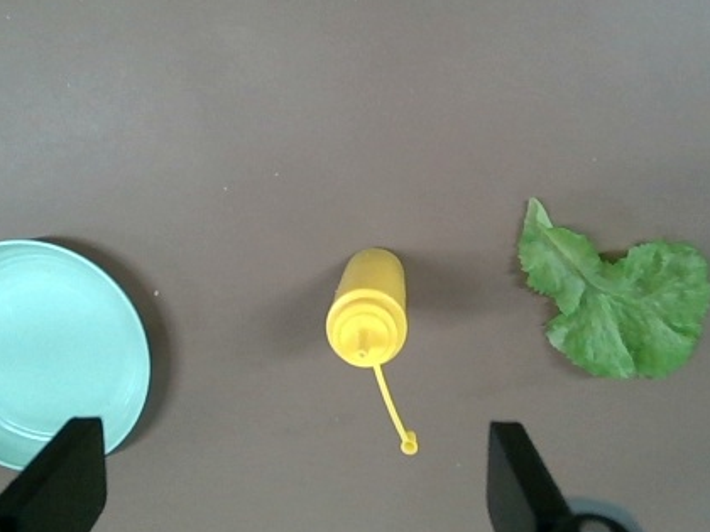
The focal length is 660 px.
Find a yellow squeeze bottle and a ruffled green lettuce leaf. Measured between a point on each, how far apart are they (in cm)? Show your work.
Yellow squeeze bottle: pixel (367, 306), depth ≈ 37.6 cm
Ruffled green lettuce leaf: pixel (621, 298), depth ≈ 49.8 cm
Gap across the image ≈ 19.9 cm
Depth gap = 49.8 - 37.6 = 12.2 cm
Straight-line distance = sqrt(gap across the image^2 + depth gap^2) = sqrt(19.9^2 + 12.2^2) = 23.3 cm
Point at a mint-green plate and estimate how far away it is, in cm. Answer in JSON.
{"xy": [31, 348], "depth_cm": 55.0}
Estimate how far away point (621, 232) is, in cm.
50.2
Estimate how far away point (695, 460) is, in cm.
52.1
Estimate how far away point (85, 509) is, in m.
0.140
